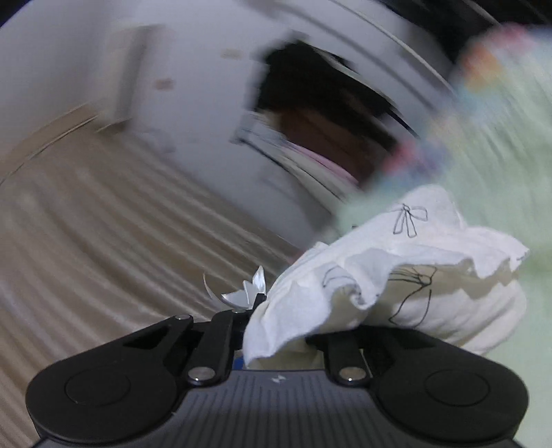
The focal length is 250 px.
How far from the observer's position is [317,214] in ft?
5.381

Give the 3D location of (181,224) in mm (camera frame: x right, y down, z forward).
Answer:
(-575, -78, 1477)

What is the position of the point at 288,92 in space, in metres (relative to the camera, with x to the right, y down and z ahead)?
(0.044, -0.574, 0.901)

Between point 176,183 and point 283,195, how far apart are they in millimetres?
725

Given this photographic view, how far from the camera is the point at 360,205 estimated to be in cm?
46.9

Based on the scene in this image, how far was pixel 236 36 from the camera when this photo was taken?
3.453ft

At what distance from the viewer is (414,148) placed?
2.039ft

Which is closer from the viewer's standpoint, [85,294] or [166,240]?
[85,294]

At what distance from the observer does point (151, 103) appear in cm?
144.0

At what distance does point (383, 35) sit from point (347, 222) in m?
1.049

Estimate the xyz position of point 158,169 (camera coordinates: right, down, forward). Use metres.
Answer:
(-0.818, -0.467, 1.588)

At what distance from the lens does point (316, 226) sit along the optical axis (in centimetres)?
170.2

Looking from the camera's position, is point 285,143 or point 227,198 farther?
point 227,198

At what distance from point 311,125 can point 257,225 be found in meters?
0.893

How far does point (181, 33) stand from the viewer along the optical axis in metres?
1.087

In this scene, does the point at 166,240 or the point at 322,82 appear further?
the point at 166,240

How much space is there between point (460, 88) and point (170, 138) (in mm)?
1681

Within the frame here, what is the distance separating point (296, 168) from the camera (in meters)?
1.079

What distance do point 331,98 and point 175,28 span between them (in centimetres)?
111.1

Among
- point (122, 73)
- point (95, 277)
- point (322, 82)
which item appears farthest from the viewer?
point (122, 73)

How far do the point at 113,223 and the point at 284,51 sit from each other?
4.016 ft

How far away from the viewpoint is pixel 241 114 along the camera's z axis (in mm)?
1360

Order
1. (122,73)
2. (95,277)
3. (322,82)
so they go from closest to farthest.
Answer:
1. (322,82)
2. (95,277)
3. (122,73)
